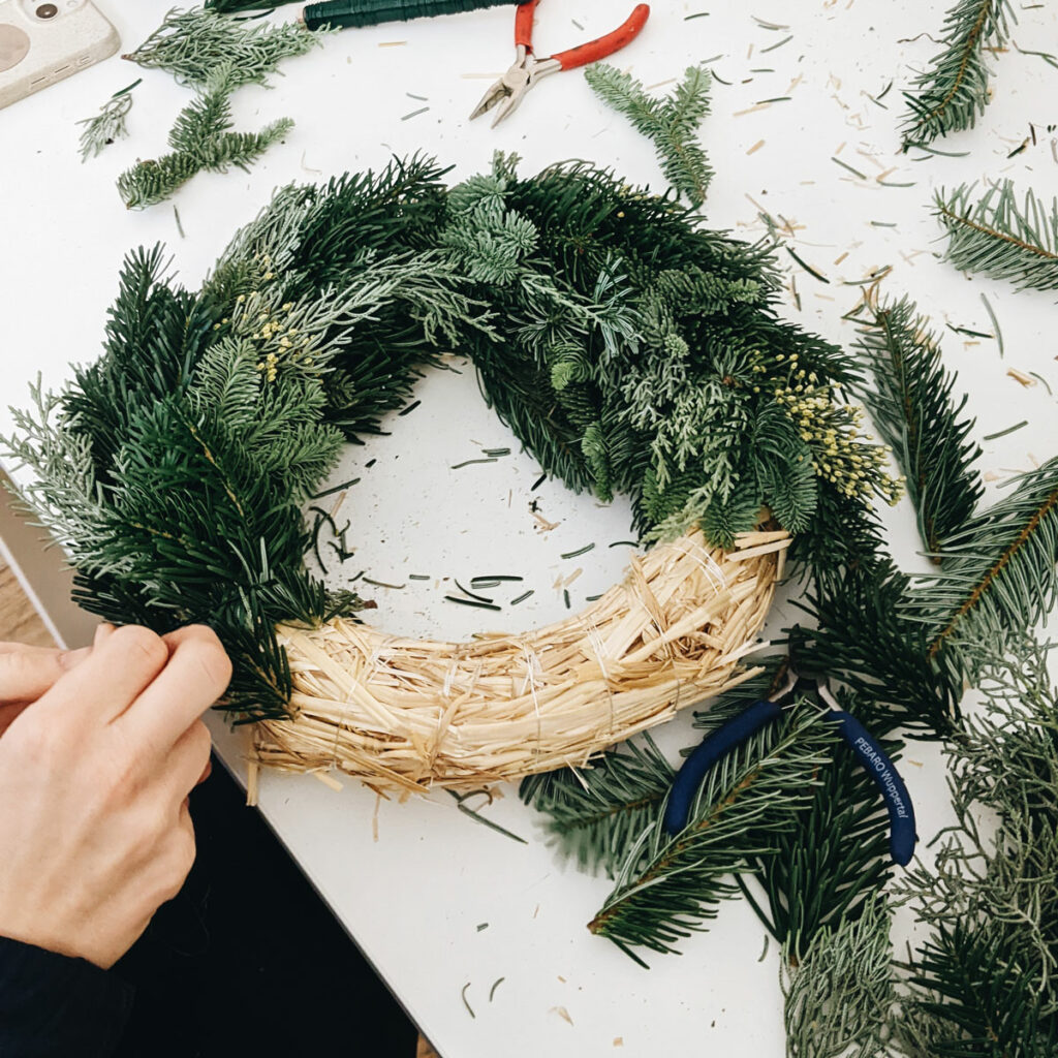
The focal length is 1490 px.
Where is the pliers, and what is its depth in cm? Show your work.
Location: (767, 716)
Edge pixels: (697, 746), (902, 780)
Apparent size = √((902 − 697)² + (780 − 746)²) = 208 px
True size ≈ 8.5 cm
Distance = focal length × true size ÷ apparent size = 1490 × 8.5 ÷ 208 = 60.9 cm
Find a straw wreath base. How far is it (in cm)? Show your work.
Location: (527, 675)
Edge pixels: (252, 755), (768, 603)
Apparent size = √((768 − 252)² + (755 − 603)²) = 538 px
True size ≈ 21.8 cm
Distance = focal length × true size ÷ apparent size = 1490 × 21.8 ÷ 538 = 60.4 cm
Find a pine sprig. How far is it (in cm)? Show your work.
Location: (920, 419)
Edge pixels: (883, 303), (954, 531)
Apparent size = √((954 − 883)² + (531 − 303)²) = 239 px
True size ≈ 10.7 cm
Distance = focal length × true size ÷ apparent size = 1490 × 10.7 ÷ 239 = 66.7 cm
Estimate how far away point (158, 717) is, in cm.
55.1
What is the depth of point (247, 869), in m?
0.799
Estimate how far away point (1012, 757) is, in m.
0.599
